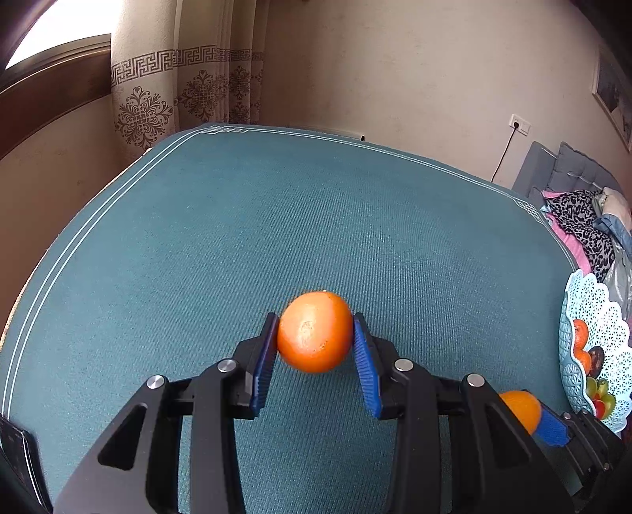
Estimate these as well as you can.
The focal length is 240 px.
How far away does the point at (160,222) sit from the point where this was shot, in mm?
198 millimetres.
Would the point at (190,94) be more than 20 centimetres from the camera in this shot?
Yep.
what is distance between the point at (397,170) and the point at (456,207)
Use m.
0.107 metres.
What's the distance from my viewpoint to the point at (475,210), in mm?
304 millimetres.
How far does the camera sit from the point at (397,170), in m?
0.341 metres.
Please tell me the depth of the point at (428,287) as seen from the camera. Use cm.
19.3 centimetres.
